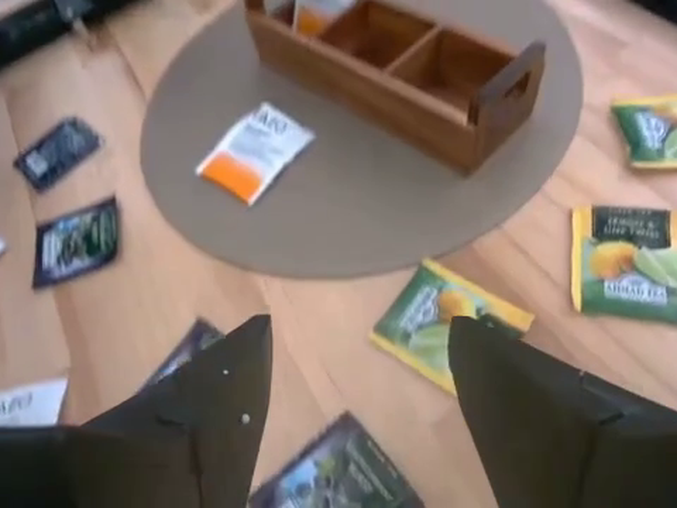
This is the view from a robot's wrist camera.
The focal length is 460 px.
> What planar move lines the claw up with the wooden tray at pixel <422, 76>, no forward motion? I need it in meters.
The planar move that aligns the end effector with the wooden tray is 0.065 m to the right and 0.062 m up.
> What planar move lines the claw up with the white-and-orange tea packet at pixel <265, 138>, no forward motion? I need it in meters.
The planar move that aligns the end effector with the white-and-orange tea packet at pixel <265, 138> is 0.060 m to the left and 0.014 m up.
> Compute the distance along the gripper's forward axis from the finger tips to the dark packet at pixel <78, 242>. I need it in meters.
Along the gripper's pointing direction, the dark packet at pixel <78, 242> lies ahead of the fingertips by 0.257 m.
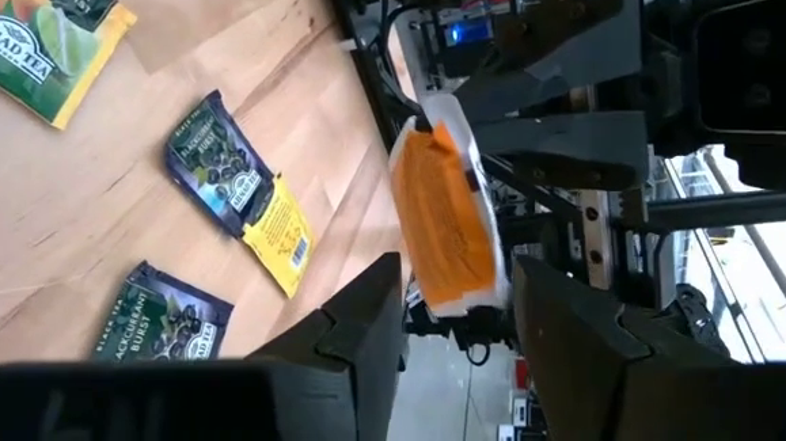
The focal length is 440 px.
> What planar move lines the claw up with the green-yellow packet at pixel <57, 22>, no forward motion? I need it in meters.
The planar move that aligns the end effector with the green-yellow packet at pixel <57, 22> is 0.171 m to the left and 0.064 m up.
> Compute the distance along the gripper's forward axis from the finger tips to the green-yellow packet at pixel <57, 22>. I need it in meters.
Along the gripper's pointing direction, the green-yellow packet at pixel <57, 22> lies ahead of the fingertips by 0.111 m.
